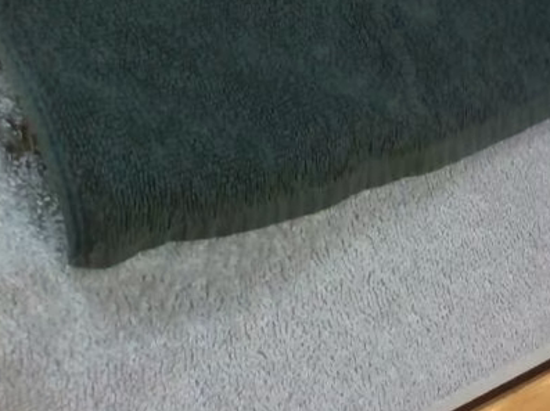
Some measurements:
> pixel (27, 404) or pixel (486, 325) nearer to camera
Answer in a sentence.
Measured from the camera, the closer of pixel (27, 404) and pixel (486, 325) is pixel (27, 404).
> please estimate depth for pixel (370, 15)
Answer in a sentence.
From the viewpoint of this photo, pixel (370, 15) is 13.3 in away.
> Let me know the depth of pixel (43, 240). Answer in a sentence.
The depth at pixel (43, 240) is 10.6 in.
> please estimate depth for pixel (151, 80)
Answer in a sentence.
Pixel (151, 80) sits 11.2 in from the camera.
